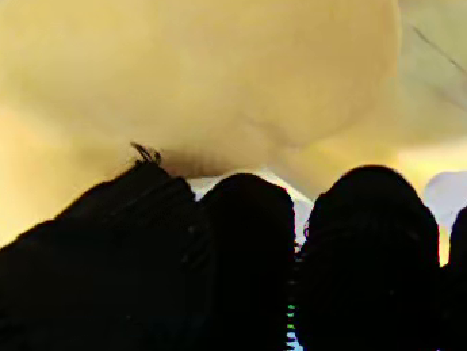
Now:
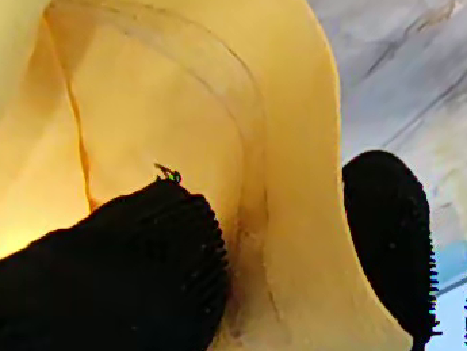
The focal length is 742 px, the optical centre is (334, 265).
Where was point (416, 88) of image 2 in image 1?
out of view
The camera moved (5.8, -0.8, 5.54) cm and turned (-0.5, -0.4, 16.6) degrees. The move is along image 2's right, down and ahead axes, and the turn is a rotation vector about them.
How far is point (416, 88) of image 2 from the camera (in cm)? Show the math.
In image 1: out of view, so can't triangulate
Depth ≈ 18.6 cm
